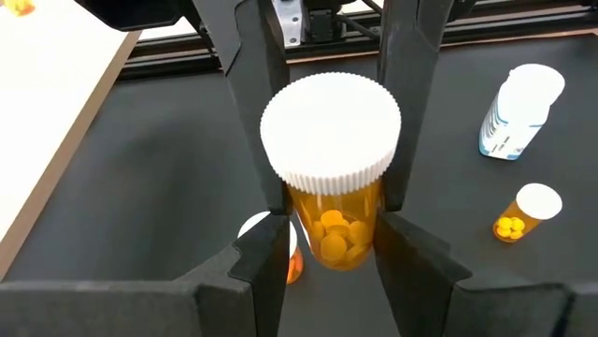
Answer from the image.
- tool tip to the small bottle at (536, 205) along axis: 4.0 in
- measured fingertip distance to the white cap at (331, 118): 2.3 in
- the white bottle at (533, 88) from gripper fingertips: 9.7 in
